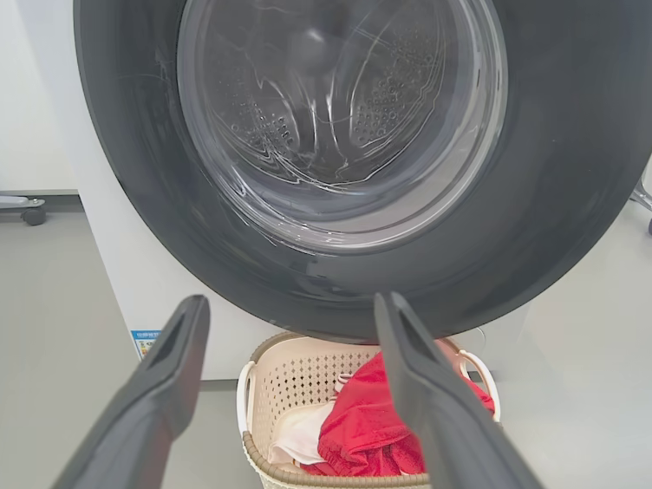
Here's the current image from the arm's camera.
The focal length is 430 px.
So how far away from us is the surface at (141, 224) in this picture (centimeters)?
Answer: around 49 centimeters
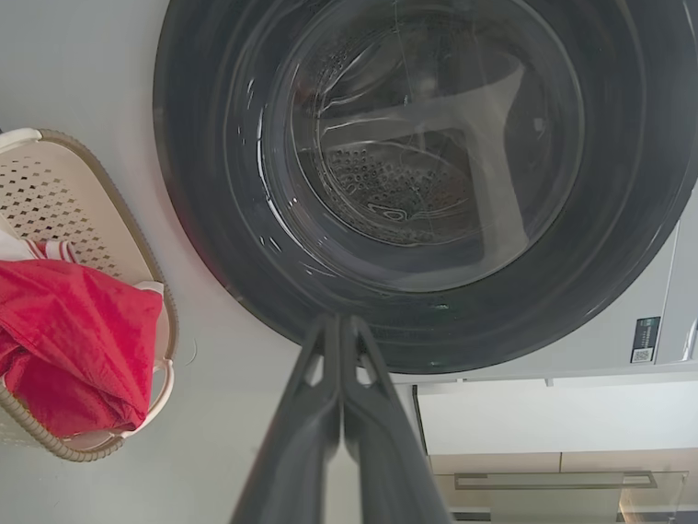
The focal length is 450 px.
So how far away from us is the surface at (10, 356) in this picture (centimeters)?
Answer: around 35 centimeters
